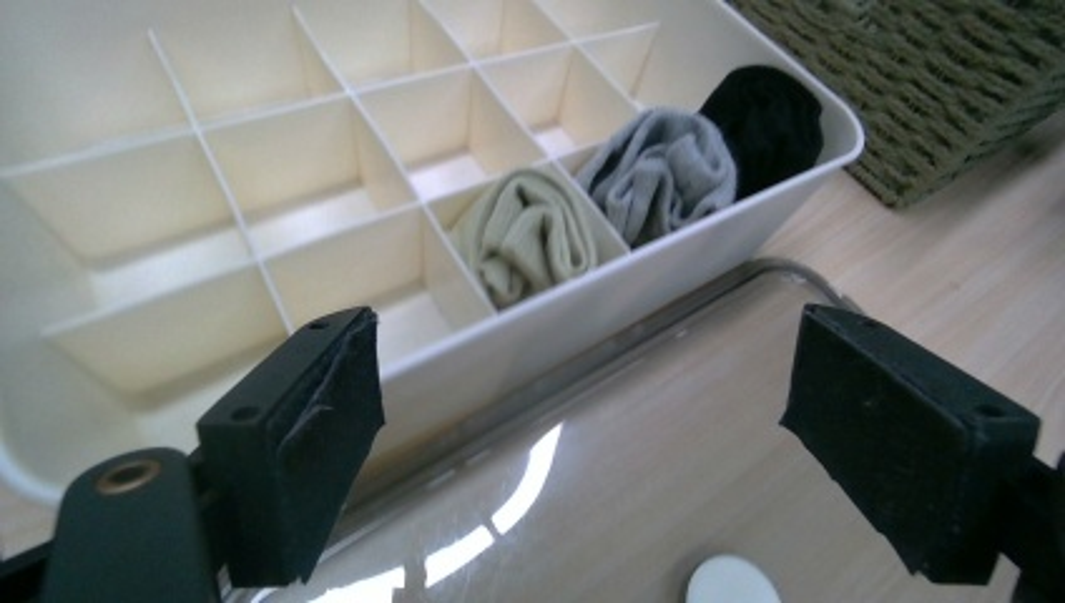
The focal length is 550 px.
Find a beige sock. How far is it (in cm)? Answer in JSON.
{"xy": [528, 237], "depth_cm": 16.7}
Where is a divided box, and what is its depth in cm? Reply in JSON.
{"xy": [312, 189], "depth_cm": 24.4}
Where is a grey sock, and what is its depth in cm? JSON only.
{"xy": [666, 172], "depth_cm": 19.6}
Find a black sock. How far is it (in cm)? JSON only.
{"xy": [772, 119], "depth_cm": 22.2}
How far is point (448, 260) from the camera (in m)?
0.190
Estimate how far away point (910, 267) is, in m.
0.296
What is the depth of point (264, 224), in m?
0.231
